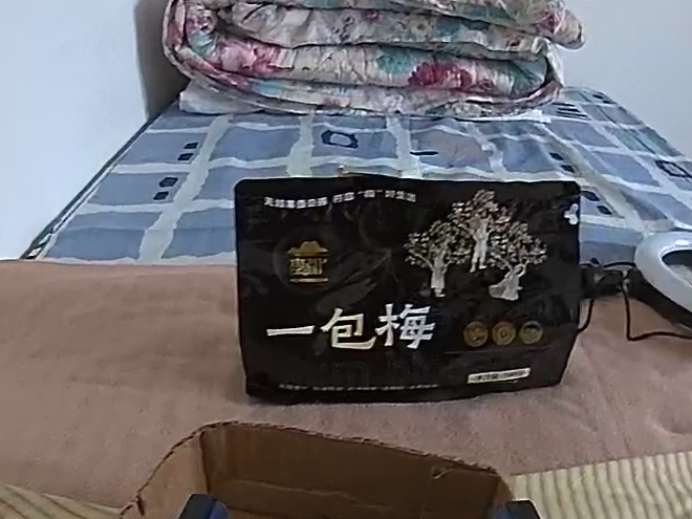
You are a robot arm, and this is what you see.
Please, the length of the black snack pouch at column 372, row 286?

Approx. 23.5cm.

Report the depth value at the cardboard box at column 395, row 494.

Approx. 33.3cm.

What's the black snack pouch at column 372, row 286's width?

Approx. 14.9cm.

